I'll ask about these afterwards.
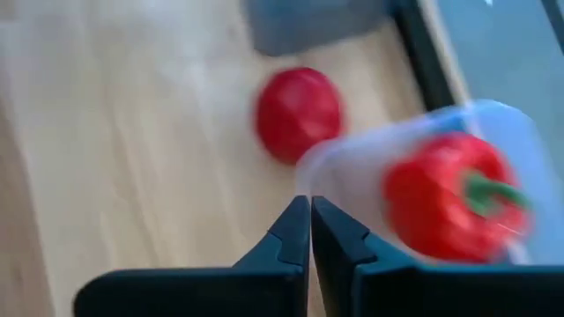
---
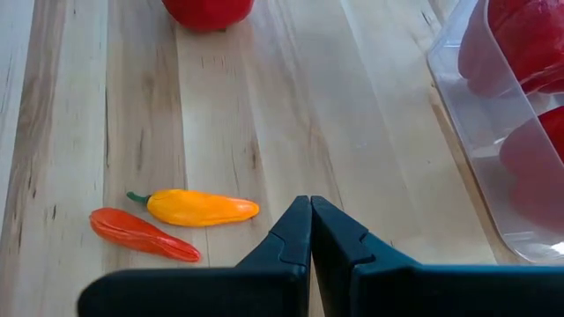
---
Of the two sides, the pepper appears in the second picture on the left.
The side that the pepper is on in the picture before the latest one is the right.
